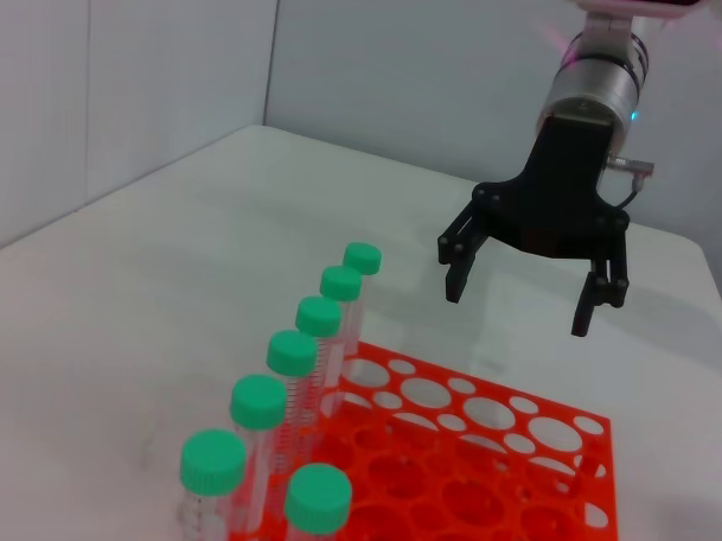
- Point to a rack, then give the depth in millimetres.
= (x=486, y=468), 361 mm
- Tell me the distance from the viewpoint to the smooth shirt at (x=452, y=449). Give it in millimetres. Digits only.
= not in frame
